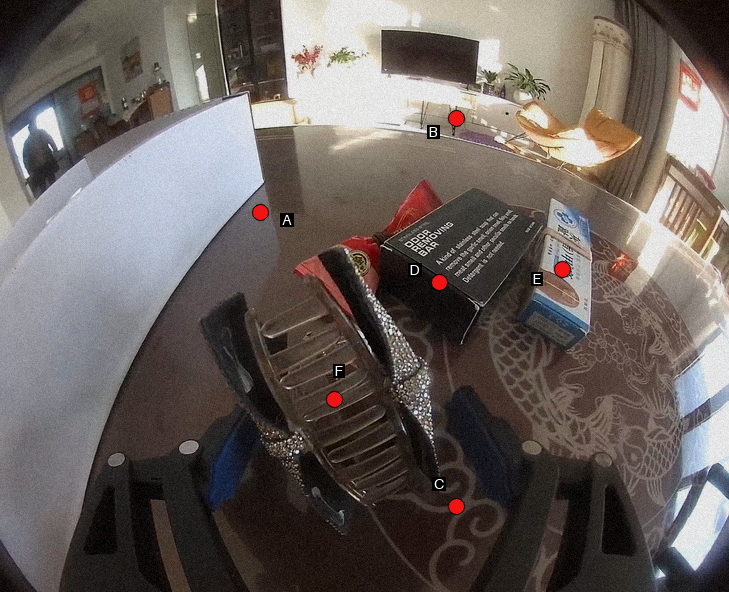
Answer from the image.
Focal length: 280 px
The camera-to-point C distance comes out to 9 cm.
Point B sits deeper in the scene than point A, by 174 cm.
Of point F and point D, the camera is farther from point D.
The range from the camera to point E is 14 cm.
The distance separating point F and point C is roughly 7 cm.
